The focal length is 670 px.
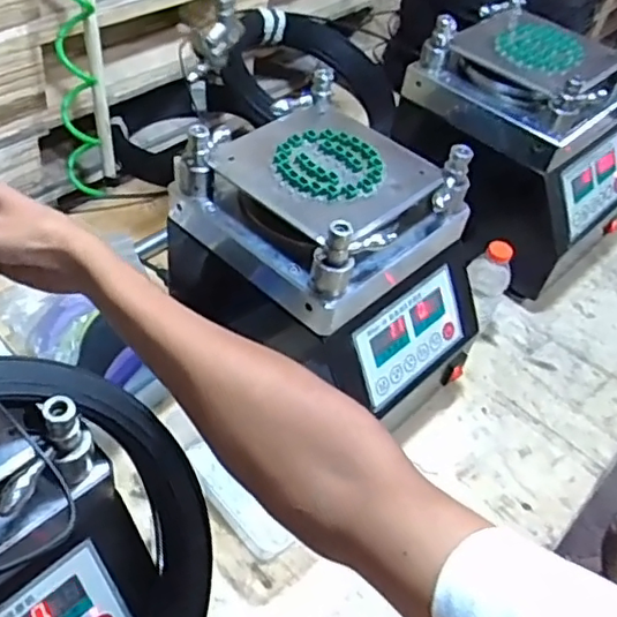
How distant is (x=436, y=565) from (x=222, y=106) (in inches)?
38.90

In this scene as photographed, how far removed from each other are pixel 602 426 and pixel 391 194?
0.421 metres

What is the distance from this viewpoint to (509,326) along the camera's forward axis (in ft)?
3.012

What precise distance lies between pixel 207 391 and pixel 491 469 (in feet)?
1.519

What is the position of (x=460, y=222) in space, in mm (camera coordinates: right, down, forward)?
(150, -86, 685)

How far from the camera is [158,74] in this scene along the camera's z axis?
1014mm

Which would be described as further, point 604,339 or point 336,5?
point 336,5

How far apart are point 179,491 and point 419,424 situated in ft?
1.325

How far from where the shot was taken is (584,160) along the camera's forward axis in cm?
86.7

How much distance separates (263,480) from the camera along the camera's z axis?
39.0 centimetres

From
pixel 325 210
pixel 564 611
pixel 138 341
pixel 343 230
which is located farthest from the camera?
pixel 325 210

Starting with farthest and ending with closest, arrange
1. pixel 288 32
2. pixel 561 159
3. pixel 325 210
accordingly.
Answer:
pixel 288 32 > pixel 561 159 > pixel 325 210

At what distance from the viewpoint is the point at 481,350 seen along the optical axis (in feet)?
2.902

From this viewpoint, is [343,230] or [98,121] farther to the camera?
[98,121]

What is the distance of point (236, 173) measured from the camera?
2.040 ft

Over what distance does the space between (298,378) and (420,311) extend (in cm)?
31.6

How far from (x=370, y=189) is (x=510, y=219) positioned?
32.6 cm

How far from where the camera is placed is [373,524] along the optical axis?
1.105 feet

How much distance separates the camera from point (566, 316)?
3.131ft

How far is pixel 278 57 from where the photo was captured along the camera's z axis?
142.0 centimetres

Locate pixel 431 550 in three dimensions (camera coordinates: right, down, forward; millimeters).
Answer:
(56, 111, 315)

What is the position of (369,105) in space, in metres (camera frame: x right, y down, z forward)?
(0.110, -0.374, 1.251)
